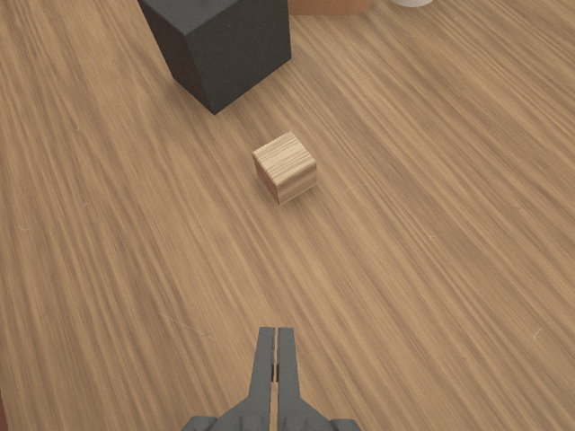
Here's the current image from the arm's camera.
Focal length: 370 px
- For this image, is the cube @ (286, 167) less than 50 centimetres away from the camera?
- yes
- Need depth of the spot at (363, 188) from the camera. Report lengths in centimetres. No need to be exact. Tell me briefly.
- From where the picture was taken, the spot at (363, 188) is about 27 centimetres away.
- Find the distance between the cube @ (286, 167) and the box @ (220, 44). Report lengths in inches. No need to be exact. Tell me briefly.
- Straight-line distance, the cube @ (286, 167) to the box @ (220, 44): 4 inches.
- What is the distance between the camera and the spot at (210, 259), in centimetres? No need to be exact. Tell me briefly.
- The spot at (210, 259) has a depth from the camera of 26 centimetres.
